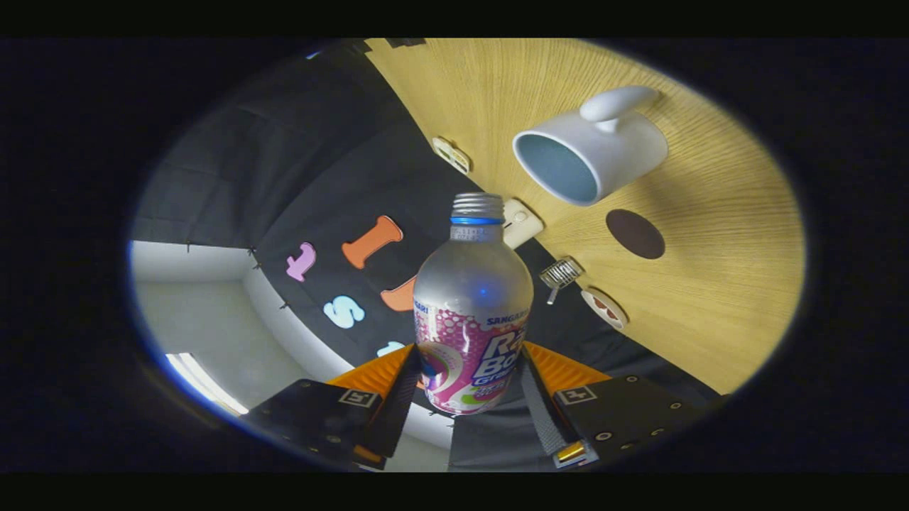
Give me the width of the bottle near (474, 284), please. Tell me briefly.
=> About 57 mm, judging by the image.
